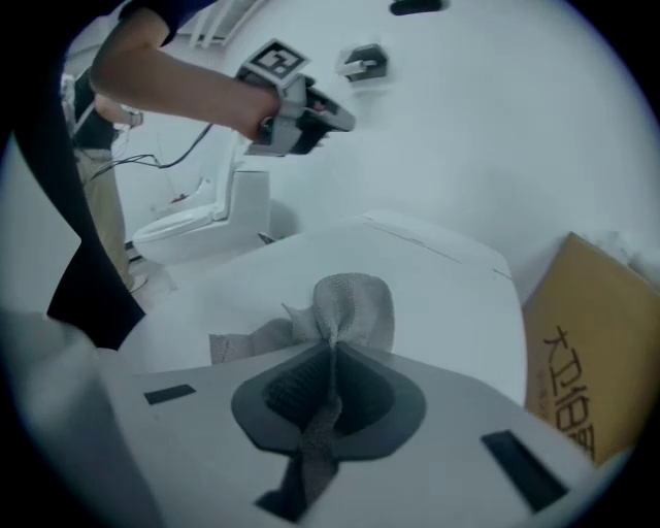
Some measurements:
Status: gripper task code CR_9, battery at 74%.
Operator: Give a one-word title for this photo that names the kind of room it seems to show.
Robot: Bathroom
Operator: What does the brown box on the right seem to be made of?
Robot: Brown cardboard
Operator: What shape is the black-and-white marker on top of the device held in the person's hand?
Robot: The marker is square.
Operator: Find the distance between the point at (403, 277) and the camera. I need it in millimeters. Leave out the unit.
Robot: 208
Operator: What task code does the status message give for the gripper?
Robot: The gripper's task code is CR_9.
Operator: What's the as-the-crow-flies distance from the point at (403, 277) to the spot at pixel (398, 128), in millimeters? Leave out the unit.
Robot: 580
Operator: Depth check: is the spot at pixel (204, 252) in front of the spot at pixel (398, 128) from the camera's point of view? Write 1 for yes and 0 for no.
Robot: 0
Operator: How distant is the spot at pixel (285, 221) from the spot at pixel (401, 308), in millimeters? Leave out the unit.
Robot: 1083
